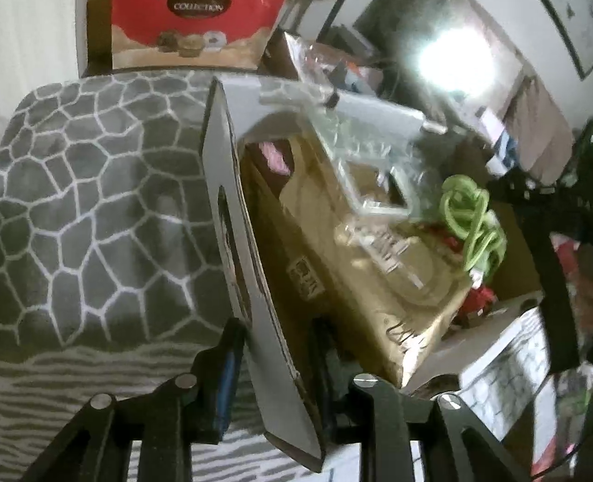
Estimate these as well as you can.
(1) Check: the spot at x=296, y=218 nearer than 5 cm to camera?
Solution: no
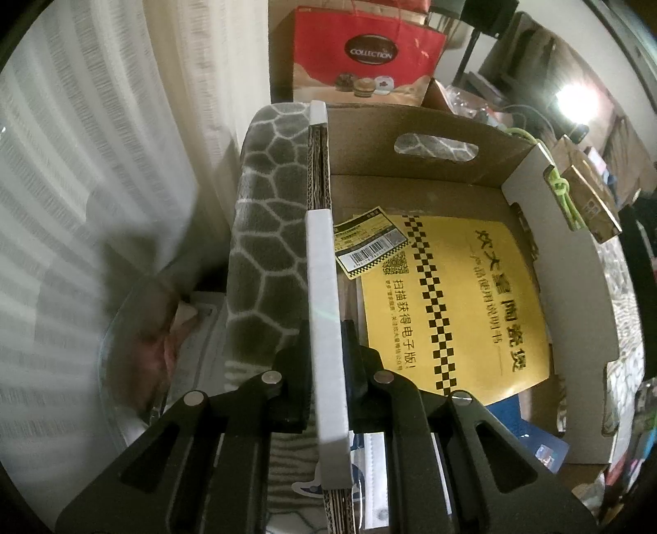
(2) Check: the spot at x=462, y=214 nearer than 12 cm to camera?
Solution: no
